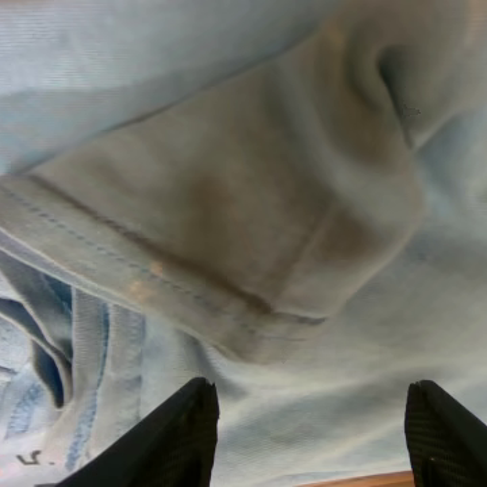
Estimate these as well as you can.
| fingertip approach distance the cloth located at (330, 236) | 62 millimeters |
